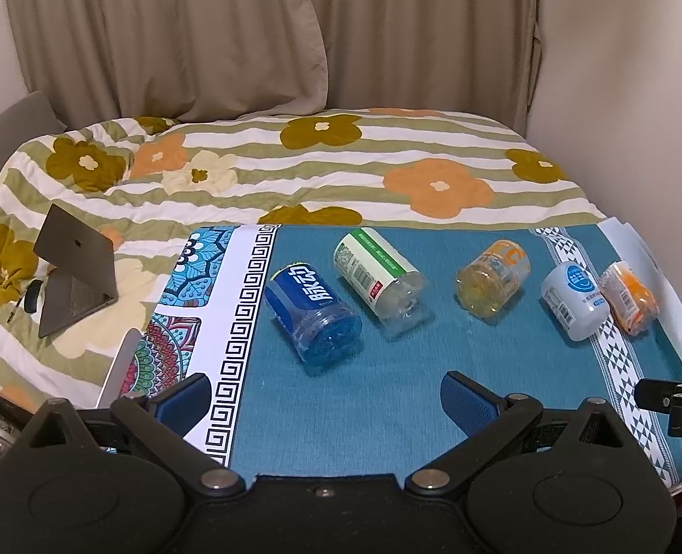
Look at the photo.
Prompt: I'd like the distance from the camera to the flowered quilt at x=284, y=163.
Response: 100.2 cm.

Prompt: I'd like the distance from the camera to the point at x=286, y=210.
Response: 84.5 cm.

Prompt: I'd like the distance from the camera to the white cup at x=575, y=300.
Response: 32.5 cm.

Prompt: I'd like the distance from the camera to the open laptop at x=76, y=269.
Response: 58.5 cm.

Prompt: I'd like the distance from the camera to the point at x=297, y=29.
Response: 104.2 cm.

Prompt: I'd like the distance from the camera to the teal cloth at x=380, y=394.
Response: 31.9 cm.

